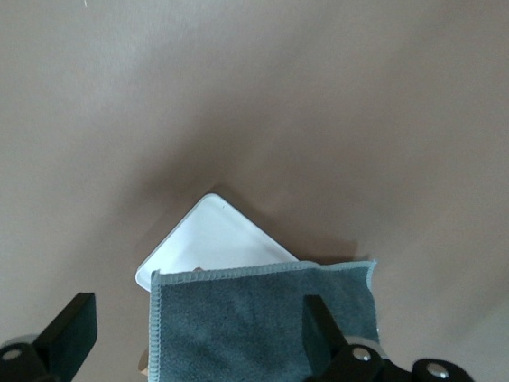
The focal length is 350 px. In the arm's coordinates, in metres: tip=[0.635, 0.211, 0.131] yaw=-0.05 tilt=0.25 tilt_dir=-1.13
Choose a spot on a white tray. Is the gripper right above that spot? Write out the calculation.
White tray: at (215, 237)
Where the gripper would land: (190, 190)
Offset right in the image ≈ 0.020 m
Offset up in the image ≈ -0.044 m
Image right, in the arm's axes = (cos(yaw), sin(yaw)) = (cos(-0.05), sin(-0.05)) = (0.999, -0.050)
Image up, in the arm's axes = (-sin(yaw), cos(yaw)) = (0.050, 0.999)
Move = offset right × image right + offset up × image up = 0.020 × (0.999, -0.050) + (-0.044) × (0.050, 0.999) = (0.018, -0.045) m
Target = tip + move = (0.635, 0.211) + (0.018, -0.045) = (0.653, 0.166) m
Distance to move = √(0.018² + (-0.045)²) = 0.048 m
Lined up (within 0.02 m)? 0.048 ≥ 0.02, so no
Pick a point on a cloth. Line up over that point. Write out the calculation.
Cloth: at (225, 323)
Where the gripper would land: (190, 190)
Offset right in the image ≈ 0.014 m
Offset up in the image ≈ -0.038 m
Image right, in the arm's axes = (cos(yaw), sin(yaw)) = (cos(-0.05), sin(-0.05)) = (0.999, -0.050)
Image up, in the arm's axes = (-sin(yaw), cos(yaw)) = (0.050, 0.999)
Move = offset right × image right + offset up × image up = 0.014 × (0.999, -0.050) + (-0.038) × (0.050, 0.999) = (0.012, -0.039) m
Target = tip + move = (0.635, 0.211) + (0.012, -0.039) = (0.647, 0.172) m
Distance to move = √(0.012² + (-0.039)²) = 0.041 m
Lined up before the move (within 0.02 m)? 0.041 ≥ 0.02, so no
